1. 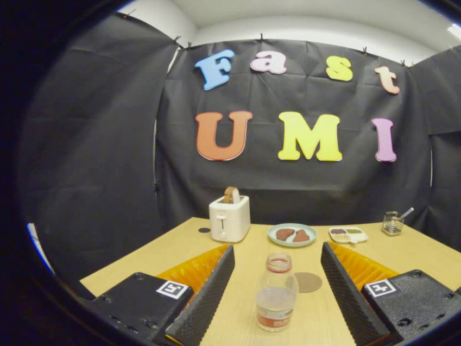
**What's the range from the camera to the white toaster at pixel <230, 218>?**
Somewhere near 596mm.

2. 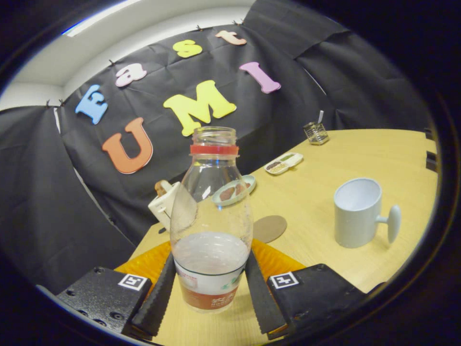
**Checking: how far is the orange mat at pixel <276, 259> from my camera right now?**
About 92mm.

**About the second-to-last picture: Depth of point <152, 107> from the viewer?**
Estimated at 952mm.

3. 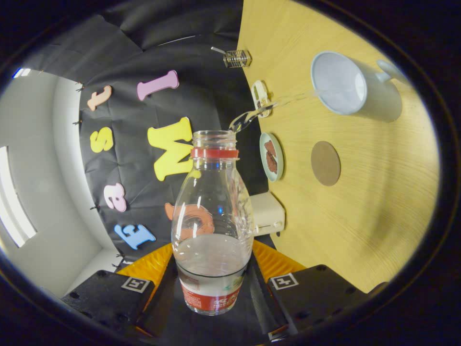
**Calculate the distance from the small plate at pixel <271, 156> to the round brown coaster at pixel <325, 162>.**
It's about 330mm.

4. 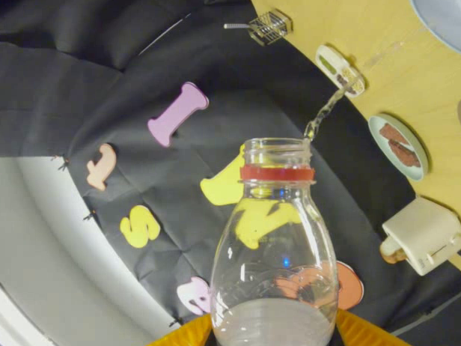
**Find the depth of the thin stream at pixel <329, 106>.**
Looks like 709mm.

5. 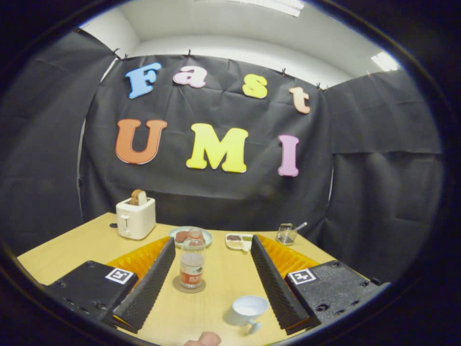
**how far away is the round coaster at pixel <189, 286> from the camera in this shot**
It's about 299mm away.

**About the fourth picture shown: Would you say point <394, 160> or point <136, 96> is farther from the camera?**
Point <136, 96> is farther.

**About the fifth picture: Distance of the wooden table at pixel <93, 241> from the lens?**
Approximately 369mm.

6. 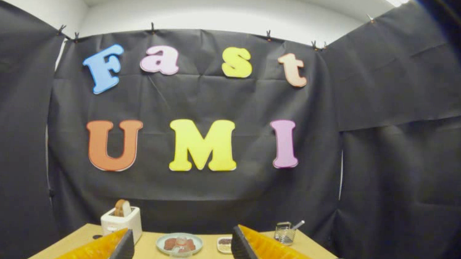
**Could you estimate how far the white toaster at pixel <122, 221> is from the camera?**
It's about 578mm away.

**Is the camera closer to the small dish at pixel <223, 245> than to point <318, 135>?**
yes

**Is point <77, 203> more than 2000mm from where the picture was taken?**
no

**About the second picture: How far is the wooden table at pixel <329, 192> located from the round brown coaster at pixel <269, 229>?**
Straight line: 193mm.

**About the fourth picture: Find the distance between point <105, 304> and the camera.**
It's roughly 1397mm from the lens.

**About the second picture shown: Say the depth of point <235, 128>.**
The camera is 829mm from point <235, 128>.

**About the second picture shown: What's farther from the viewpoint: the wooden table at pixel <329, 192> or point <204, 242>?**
The wooden table at pixel <329, 192> sits farther back.

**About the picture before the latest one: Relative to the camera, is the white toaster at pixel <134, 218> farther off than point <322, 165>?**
no

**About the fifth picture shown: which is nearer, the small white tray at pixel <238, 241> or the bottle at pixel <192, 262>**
The nearer one is the bottle.

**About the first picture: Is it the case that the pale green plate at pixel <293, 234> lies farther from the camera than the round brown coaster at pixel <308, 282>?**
yes

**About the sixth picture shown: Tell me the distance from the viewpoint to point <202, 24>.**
Roughly 1284mm from the viewpoint.

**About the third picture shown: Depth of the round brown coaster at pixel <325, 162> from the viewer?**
It's roughly 269mm from the lens.

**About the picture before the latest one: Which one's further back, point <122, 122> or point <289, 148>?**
I think point <289, 148>.

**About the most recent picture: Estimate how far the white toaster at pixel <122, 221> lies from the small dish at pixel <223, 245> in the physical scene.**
I'd say 437mm.

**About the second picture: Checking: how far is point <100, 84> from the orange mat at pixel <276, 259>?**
Roughly 1386mm in a straight line.

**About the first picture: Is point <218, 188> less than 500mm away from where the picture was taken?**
no

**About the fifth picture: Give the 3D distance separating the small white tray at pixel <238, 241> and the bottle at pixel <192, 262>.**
It's about 395mm.

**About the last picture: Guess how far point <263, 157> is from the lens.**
Its depth is about 1095mm.

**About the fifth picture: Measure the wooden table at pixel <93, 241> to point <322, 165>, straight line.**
It comes to 1456mm.

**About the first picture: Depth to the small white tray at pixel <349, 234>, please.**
Maybe 549mm.

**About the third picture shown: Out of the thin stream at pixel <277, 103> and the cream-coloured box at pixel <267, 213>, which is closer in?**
The thin stream is nearer.

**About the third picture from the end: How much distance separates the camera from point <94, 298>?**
Depth: 1356mm.

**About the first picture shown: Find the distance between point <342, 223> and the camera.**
779mm, roughly.

